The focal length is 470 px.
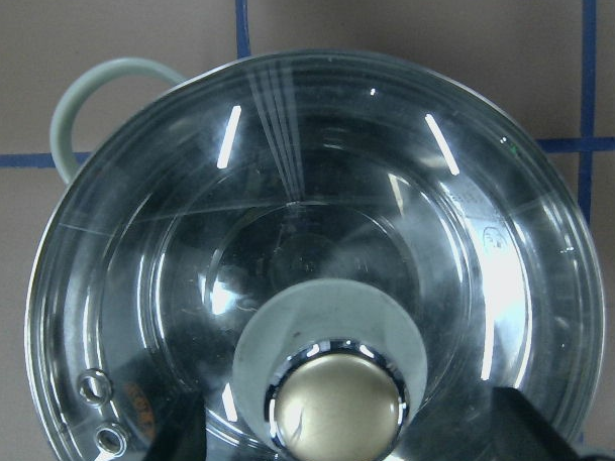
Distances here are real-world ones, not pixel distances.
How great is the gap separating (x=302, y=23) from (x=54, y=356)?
24.9cm

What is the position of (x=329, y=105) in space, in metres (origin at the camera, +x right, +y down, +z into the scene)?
(0.009, -0.052, 0.195)

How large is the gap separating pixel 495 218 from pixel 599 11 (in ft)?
0.70

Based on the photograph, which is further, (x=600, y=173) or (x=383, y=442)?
(x=600, y=173)

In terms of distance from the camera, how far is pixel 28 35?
0.31 m

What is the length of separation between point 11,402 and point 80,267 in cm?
21.5

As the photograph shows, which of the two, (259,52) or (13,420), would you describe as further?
(13,420)

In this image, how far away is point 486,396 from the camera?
0.730ft

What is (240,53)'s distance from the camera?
31.6cm

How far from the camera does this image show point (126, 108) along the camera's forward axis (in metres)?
0.32

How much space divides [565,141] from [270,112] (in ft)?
0.77

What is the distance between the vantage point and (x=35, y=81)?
317 mm

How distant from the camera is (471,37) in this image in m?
0.32

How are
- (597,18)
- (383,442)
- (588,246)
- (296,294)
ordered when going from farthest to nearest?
(597,18) > (588,246) > (296,294) > (383,442)

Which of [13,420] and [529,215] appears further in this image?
[13,420]

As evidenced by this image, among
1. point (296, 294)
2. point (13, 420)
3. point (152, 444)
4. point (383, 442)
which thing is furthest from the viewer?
point (13, 420)

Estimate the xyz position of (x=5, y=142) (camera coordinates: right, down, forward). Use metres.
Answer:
(-0.207, -0.060, 0.321)

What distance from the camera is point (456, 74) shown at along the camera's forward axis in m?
0.32

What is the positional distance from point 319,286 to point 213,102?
87 millimetres

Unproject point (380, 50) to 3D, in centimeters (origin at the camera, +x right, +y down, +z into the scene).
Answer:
(4.9, -12.2, 31.7)

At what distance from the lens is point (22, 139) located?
1.053 feet

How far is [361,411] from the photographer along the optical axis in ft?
0.46

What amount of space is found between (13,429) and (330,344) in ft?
1.04
